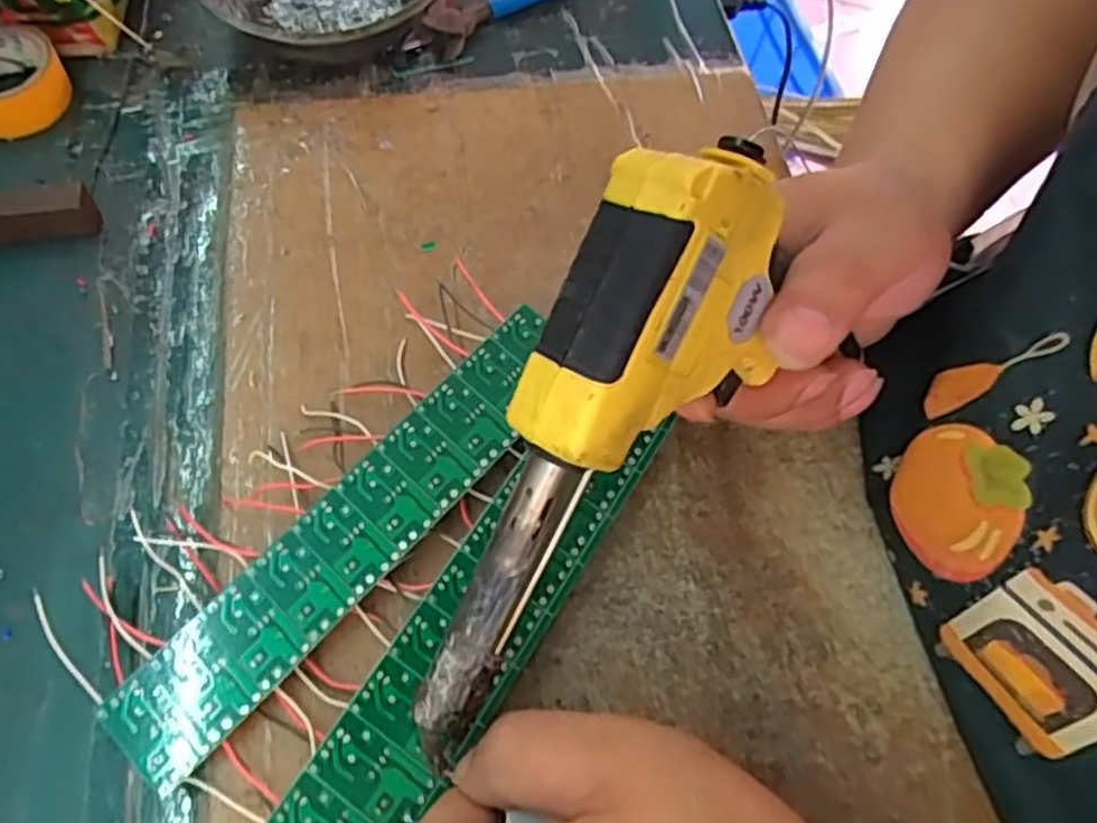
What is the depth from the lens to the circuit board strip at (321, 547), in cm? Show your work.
Edges: (538, 337), (123, 755)
Actual size across the line of sight ≈ 20.4 cm
Size in the image = √((538 − 123)² + (755 − 337)²) = 589 px
Focal length ≈ 780 px
Depth = focal length × actual size ÷ size in the image = 780 × 20.4 ÷ 589 = 27.0 cm
